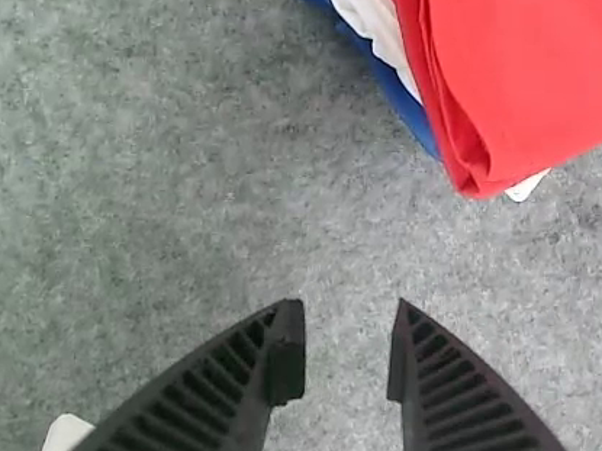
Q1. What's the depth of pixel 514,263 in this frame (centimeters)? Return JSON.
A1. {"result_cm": 27}

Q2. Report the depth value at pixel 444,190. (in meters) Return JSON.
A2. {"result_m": 0.26}

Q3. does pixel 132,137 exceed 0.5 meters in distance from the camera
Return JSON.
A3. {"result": false}

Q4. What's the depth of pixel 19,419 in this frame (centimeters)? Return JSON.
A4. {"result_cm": 22}

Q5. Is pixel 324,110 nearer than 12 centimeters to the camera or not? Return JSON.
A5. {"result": false}

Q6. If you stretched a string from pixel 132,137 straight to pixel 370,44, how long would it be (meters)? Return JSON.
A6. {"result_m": 0.09}

